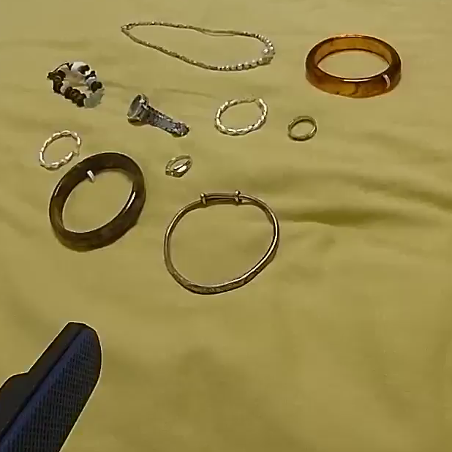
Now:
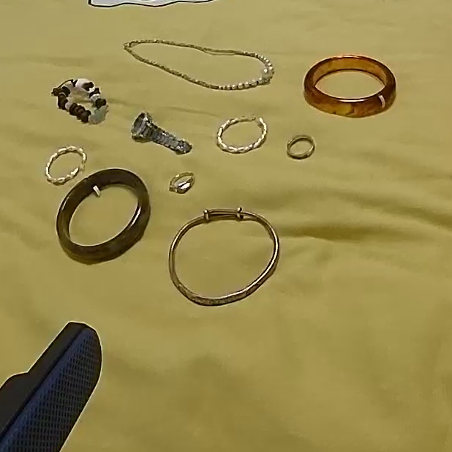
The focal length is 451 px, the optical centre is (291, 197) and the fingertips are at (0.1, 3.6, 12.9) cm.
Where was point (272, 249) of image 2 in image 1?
[271, 235]
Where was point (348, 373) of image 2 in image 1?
[351, 367]
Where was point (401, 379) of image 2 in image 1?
[408, 375]
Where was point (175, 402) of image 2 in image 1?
[164, 399]
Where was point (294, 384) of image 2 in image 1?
[292, 380]
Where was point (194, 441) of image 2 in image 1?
[184, 440]
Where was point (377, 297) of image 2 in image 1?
[382, 285]
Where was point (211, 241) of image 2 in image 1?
[207, 227]
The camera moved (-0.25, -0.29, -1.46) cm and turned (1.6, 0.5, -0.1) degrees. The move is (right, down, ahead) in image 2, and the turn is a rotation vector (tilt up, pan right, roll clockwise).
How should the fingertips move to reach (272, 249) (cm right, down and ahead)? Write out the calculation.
In image 1: (271, 235)
Lens distortion: small
Corrected for the turn = (271, 235) rotated by (-1.6, -0.5, 0.1) degrees = (267, 248)
Disparity in x = 267 - 272 = -5 px, too small to triangulate
Depth ≈ 27.1 cm
Right of the camera = (x - centre x) · depth / focal length = (272 - 291) · 27.1 / 451 = -1.1 cm
Down from the camera = (y - centre y) · depth / focal length = (249 - 197) · 27.1 / 451 = 3.1 cm
From the fingertips = (right, down, depth) - fingertips = (-1.1, 3.1, 27.1) - (0.1, 3.6, 12.9) = (-1.2, -0.5, 14.2) cm
Between the fingers? no
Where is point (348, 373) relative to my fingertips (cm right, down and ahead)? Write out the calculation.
In image 1: (351, 367)
Lens distortion: too large to triangulate
Depth ≈ 21.1 cm
Right of the camera ≈ 2.8 cm
Down from the camera ≈ 8.8 cm
From the fingertips = (right, down, depth) - fingertips = (2.8, 8.8, 21.1) - (0.1, 3.6, 12.9) = (2.7, 5.2, 8.2) cm
Between the fingers? no
